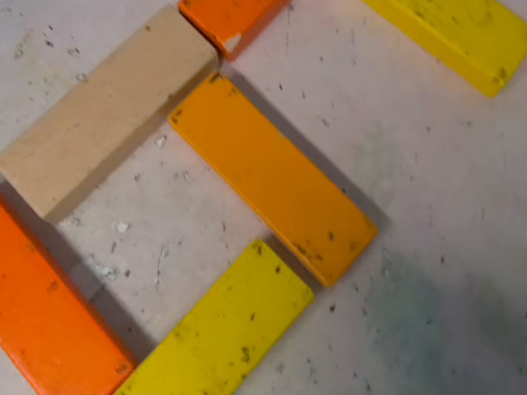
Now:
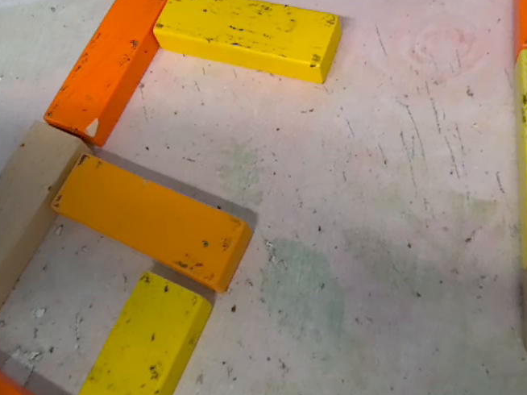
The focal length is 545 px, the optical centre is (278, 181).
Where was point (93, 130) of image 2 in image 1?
[232, 45]
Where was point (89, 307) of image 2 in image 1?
[176, 241]
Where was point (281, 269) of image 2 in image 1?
[391, 286]
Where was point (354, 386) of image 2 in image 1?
out of view
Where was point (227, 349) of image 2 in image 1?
[314, 347]
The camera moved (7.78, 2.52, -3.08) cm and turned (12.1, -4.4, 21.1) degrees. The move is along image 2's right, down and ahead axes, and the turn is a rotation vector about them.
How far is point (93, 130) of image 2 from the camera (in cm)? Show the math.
In image 1: (232, 45)
Lens distortion: small, but non-square pixels can throw off triangulation
Estimated depth ≈ 26.2 cm
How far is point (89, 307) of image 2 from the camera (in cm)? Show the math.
In image 1: (176, 241)
Lens distortion: small, but non-square pixels can throw off triangulation
Estimated depth ≈ 23.9 cm
